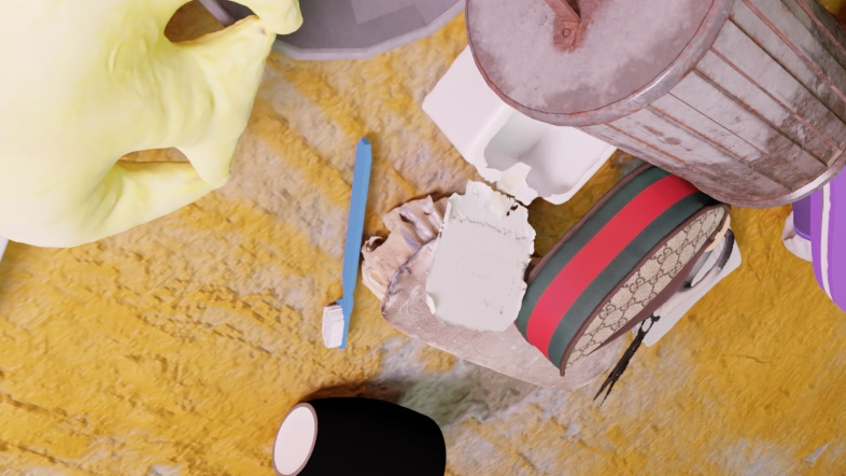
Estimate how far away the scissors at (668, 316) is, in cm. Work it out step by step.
Edges: (737, 246), (594, 396)
Physical span across the view ≈ 15.5 cm
Apparent span = √((737 - 594)² + (396 - 246)²) = 207 px
Focal length ≈ 990 px
Distance from the camera = focal length · physical span / apparent span = 990 · 15.5 / 207 = 74.1 cm
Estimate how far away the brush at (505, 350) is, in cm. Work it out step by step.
Edges: (384, 216), (590, 381)
Physical span across the view ≈ 18.4 cm
Apparent span = √((590 - 384)² + (381 - 216)²) = 264 px
Distance from the camera = focal length · physical span / apparent span = 990 · 18.4 / 264 = 69.0 cm
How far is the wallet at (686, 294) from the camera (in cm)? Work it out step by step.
Edges: (736, 243), (644, 345)
Physical span across the view ≈ 11.2 cm
Apparent span = √((736 - 644)² + (345 - 243)²) = 137 px
Distance from the camera = focal length · physical span / apparent span = 990 · 11.2 / 137 = 80.9 cm
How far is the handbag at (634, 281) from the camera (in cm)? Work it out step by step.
Edges: (696, 188), (536, 348)
Physical span across the view ≈ 15.0 cm
Apparent span = √((696 - 536)² + (348 - 188)²) = 226 px
Distance from the camera = focal length · physical span / apparent span = 990 · 15.0 / 226 = 65.7 cm
